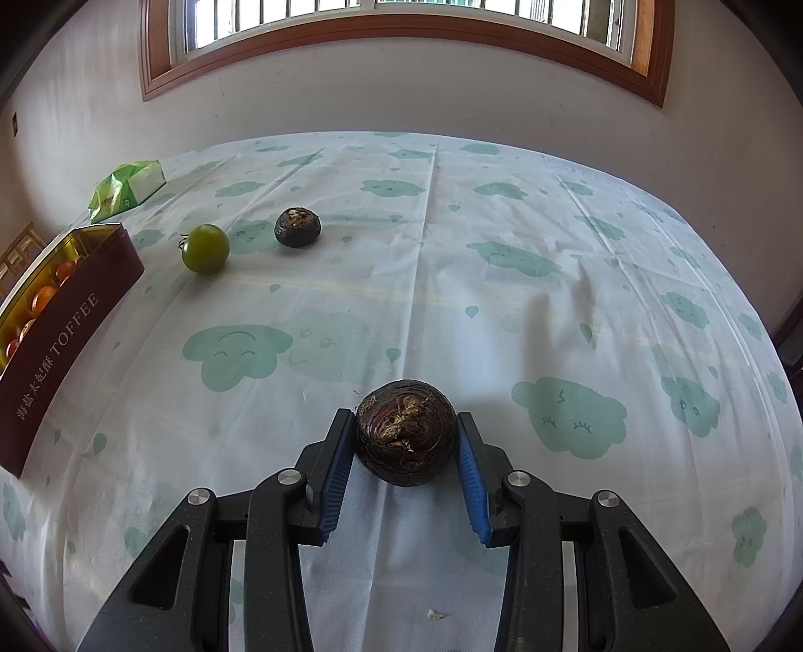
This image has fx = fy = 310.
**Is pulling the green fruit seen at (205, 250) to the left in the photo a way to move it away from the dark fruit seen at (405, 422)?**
Yes.

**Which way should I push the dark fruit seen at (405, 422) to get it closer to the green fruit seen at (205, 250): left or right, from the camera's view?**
Left.

